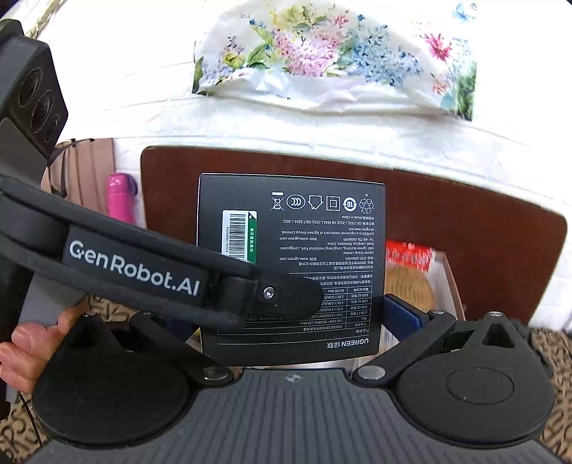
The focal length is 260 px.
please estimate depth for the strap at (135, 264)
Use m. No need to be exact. 0.06
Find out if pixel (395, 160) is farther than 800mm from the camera No
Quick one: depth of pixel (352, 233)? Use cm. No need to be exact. 13
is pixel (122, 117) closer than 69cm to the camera Yes
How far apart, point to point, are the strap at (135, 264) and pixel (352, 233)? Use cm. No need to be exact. 10
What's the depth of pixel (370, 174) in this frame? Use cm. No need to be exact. 38
